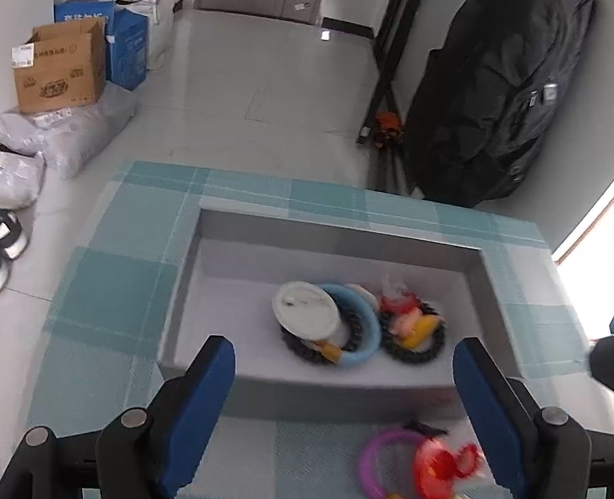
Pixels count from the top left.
Query: From the camera, how far is pixel column 123, row 216?
Result: 25.9 centimeters
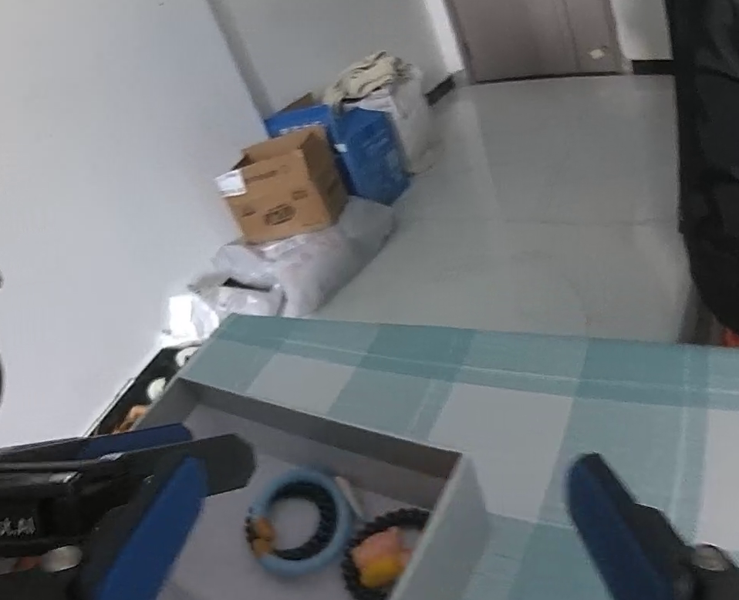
Query: From the camera, how far is pixel column 103, row 369?
Result: 100.0 centimeters
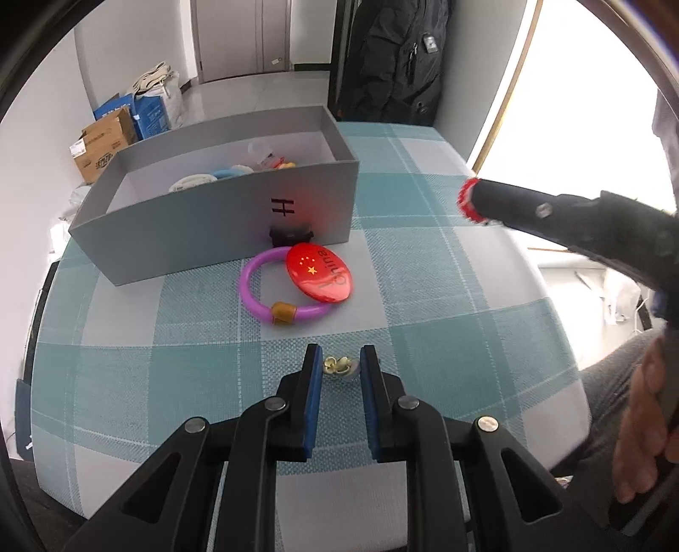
Query: From the camera, how far is pixel column 137, row 188?
Result: 16.9 centimeters
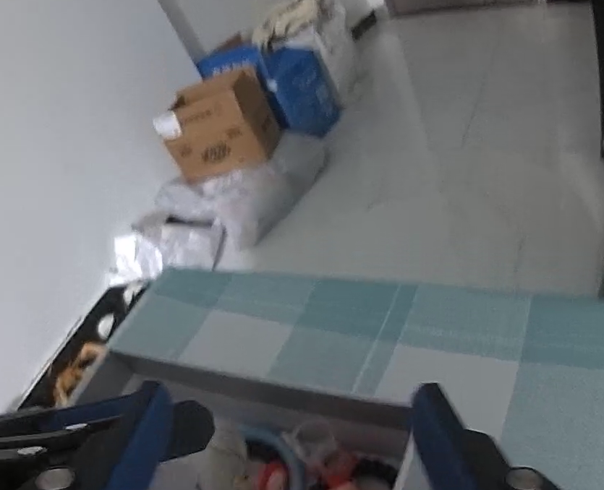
Query: From the camera, how far is pixel column 349, row 48?
Result: 148.1 centimeters
